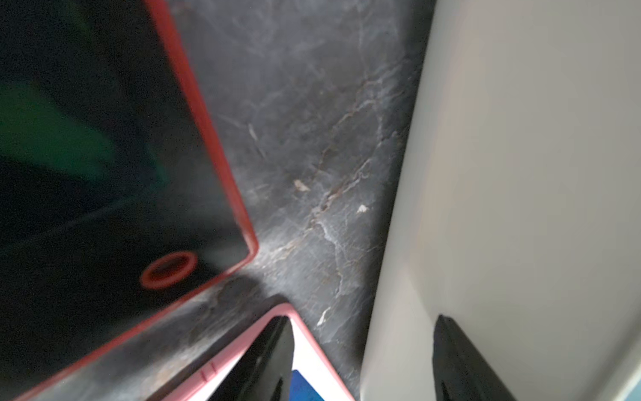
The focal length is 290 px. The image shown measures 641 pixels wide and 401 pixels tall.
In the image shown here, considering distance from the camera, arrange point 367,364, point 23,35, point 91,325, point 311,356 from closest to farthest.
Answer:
point 23,35
point 91,325
point 311,356
point 367,364

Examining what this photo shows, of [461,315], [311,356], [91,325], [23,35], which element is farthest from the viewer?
[311,356]

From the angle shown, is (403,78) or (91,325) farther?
(403,78)

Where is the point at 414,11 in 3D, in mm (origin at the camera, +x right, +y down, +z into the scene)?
(30, -55, 89)

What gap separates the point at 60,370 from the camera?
0.226 ft

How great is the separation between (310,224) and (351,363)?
85 mm

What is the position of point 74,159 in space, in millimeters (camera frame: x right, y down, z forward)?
(-42, -7, 57)

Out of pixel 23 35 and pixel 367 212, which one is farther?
pixel 367 212

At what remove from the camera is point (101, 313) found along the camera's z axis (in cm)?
7.0

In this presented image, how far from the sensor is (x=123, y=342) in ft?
0.246

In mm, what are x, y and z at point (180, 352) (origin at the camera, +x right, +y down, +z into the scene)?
(-38, 40, 85)

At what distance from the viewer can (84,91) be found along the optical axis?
0.055 m

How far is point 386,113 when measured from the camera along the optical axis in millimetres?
98

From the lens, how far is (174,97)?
62 mm

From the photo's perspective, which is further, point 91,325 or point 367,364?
point 367,364

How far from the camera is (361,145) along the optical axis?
0.096 meters

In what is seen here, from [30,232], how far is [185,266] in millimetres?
28

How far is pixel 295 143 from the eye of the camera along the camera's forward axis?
0.270 feet

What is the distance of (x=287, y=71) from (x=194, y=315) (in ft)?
0.215

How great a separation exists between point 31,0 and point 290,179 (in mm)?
54

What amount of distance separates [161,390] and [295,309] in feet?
0.142

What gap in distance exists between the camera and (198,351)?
0.088m
